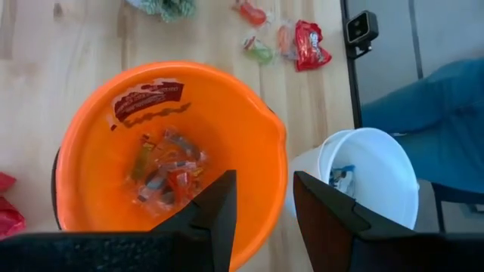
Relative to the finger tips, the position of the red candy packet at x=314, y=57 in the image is higher.
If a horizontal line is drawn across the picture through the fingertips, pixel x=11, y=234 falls below it.
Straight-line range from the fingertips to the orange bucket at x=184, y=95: 149 mm.
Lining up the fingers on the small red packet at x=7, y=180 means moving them 235 mm to the left and 61 mm down.
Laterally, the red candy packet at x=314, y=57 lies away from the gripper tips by 106 mm to the right.
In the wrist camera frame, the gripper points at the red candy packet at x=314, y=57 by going up.
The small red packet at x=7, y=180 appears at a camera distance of 231 mm.
